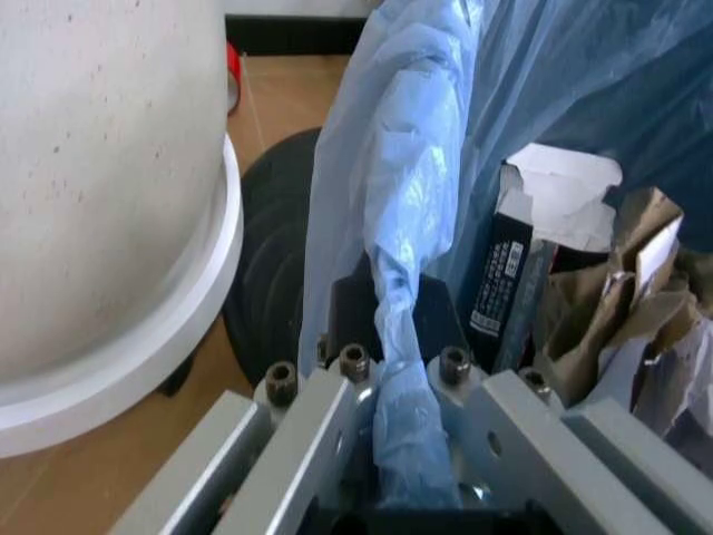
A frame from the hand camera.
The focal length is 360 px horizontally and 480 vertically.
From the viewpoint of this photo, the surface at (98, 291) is 243mm away.
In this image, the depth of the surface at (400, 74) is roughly 115mm.
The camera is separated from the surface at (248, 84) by 665mm.
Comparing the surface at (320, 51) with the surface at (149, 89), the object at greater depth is the surface at (320, 51).
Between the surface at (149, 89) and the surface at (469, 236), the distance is 197mm.
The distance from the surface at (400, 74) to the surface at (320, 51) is 717mm.
